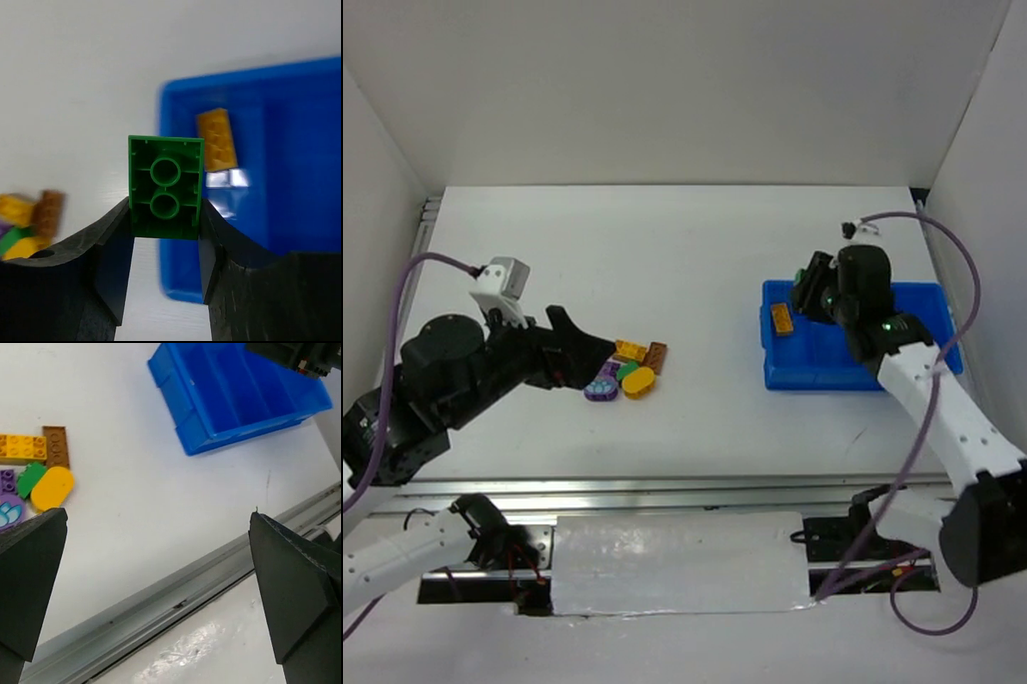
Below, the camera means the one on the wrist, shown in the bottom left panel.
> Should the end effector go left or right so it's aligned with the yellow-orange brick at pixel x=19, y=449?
Left
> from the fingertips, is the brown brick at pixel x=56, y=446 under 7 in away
No
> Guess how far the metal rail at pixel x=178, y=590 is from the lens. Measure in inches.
Around 19.8 in
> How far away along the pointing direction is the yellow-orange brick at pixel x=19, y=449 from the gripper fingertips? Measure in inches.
Around 8.4 in
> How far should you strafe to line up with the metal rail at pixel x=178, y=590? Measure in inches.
Right: 0.7 in
